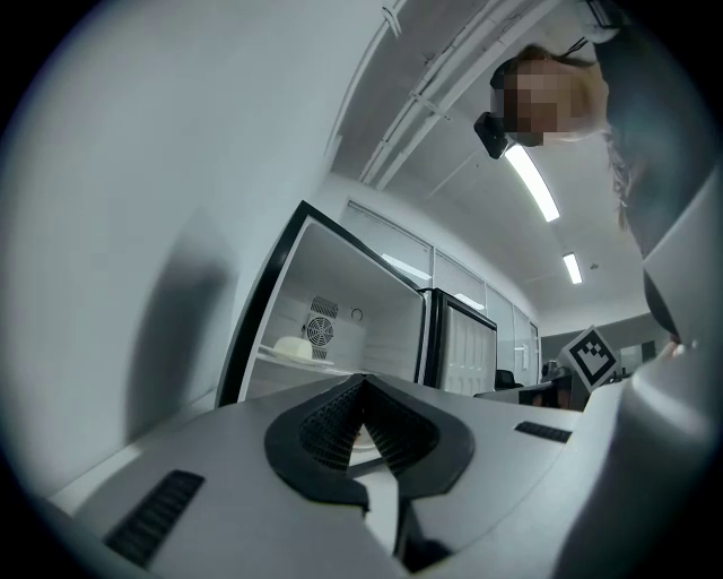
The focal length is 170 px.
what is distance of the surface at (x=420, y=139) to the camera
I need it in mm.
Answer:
1158mm
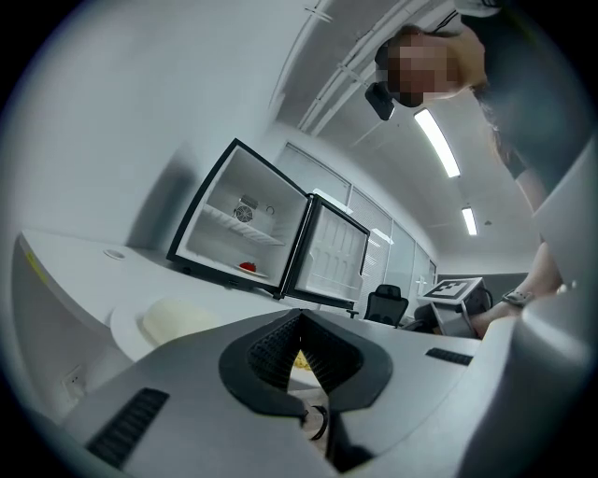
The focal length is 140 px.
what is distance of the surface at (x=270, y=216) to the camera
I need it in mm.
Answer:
759mm
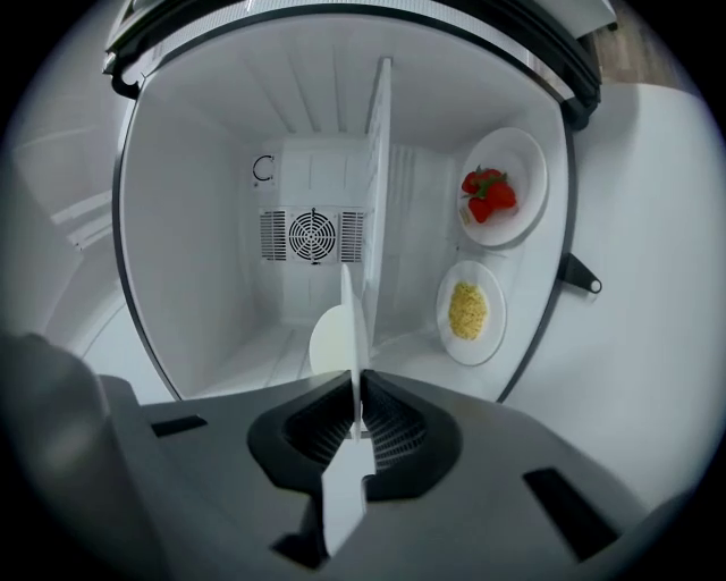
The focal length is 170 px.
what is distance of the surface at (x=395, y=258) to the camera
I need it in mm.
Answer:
312mm
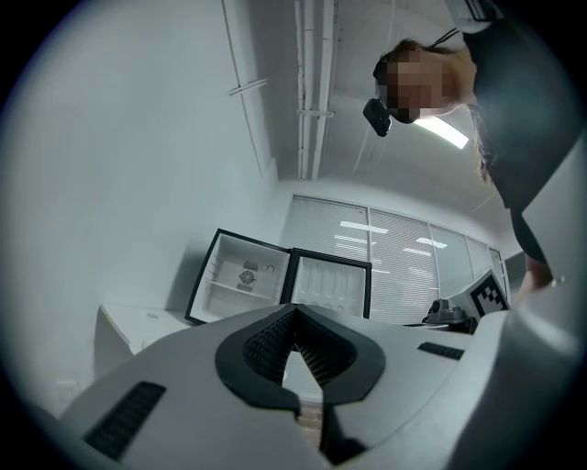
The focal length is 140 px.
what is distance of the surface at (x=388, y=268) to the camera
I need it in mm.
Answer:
1495mm
